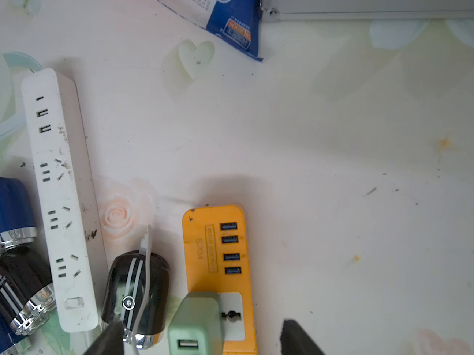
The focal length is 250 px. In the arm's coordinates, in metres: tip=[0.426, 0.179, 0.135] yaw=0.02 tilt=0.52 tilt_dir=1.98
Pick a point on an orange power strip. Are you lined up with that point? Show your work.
Orange power strip: at (211, 250)
Where the gripper would land: (230, 262)
Offset right in the image: about -0.016 m
Offset up in the image: about 0.007 m
Image right, in the arm's axes = (cos(yaw), sin(yaw)) = (cos(0.02), sin(0.02)) = (1.000, 0.020)
Image up, in the arm's axes = (-sin(yaw), cos(yaw)) = (-0.020, 1.000)
Move = offset right * image right + offset up * image up = -0.016 * (1.000, 0.020) + 0.007 * (-0.020, 1.000) = (-0.016, 0.007) m
Goal = tip + move = (0.426, 0.179) + (-0.016, 0.007) = (0.410, 0.186) m
Distance to move = sqrt((-0.016)^2 + 0.007^2) = 0.017 m
Lined up (within 0.02 m)? 0.017 < 0.02, so yes
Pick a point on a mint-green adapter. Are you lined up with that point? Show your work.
Mint-green adapter: at (196, 326)
Where the gripper would land: (230, 262)
Offset right in the image: about -0.015 m
Offset up in the image: about -0.025 m
Image right, in the arm's axes = (cos(yaw), sin(yaw)) = (cos(0.02), sin(0.02)) = (1.000, 0.020)
Image up, in the arm's axes = (-sin(yaw), cos(yaw)) = (-0.020, 1.000)
Move = offset right * image right + offset up * image up = -0.015 * (1.000, 0.020) + (-0.025) * (-0.020, 1.000) = (-0.014, -0.025) m
Goal = tip + move = (0.426, 0.179) + (-0.014, -0.025) = (0.412, 0.154) m
Distance to move = sqrt((-0.014)^2 + (-0.025)^2) = 0.029 m
Lined up (within 0.02 m)? 0.029 >= 0.02, so no
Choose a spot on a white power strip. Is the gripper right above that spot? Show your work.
White power strip: at (59, 197)
Where the gripper would land: (230, 262)
Offset right in the image: about -0.159 m
Offset up in the image: about 0.045 m
Image right, in the arm's axes = (cos(yaw), sin(yaw)) = (cos(0.02), sin(0.02)) = (1.000, 0.020)
Image up, in the arm's axes = (-sin(yaw), cos(yaw)) = (-0.020, 1.000)
Move = offset right * image right + offset up * image up = -0.159 * (1.000, 0.020) + 0.045 * (-0.020, 1.000) = (-0.160, 0.042) m
Goal = tip + move = (0.426, 0.179) + (-0.160, 0.042) = (0.266, 0.221) m
Distance to move = sqrt((-0.160)^2 + 0.042^2) = 0.165 m
Lined up (within 0.02 m)? 0.165 >= 0.02, so no
